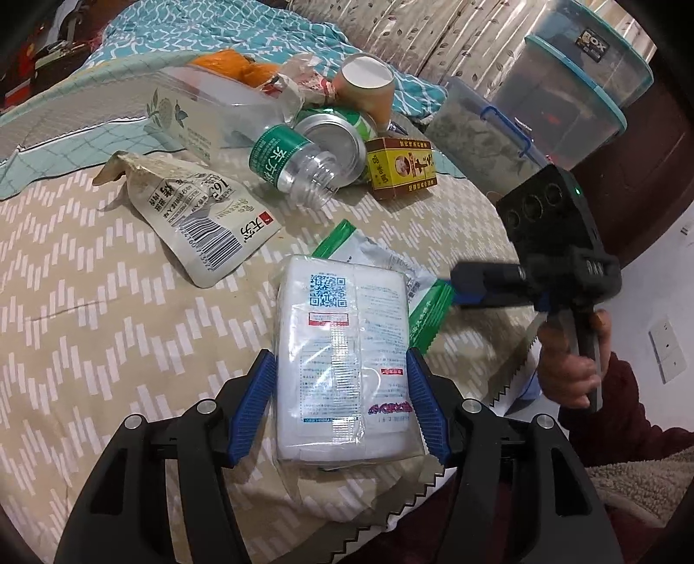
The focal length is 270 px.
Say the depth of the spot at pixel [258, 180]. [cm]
19.0
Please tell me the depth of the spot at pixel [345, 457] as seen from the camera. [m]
0.089
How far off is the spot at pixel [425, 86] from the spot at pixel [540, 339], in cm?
99.2
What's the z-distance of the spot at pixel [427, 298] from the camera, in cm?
15.3
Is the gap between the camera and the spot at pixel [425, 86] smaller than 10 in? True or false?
False.
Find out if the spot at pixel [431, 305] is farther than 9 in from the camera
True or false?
False.
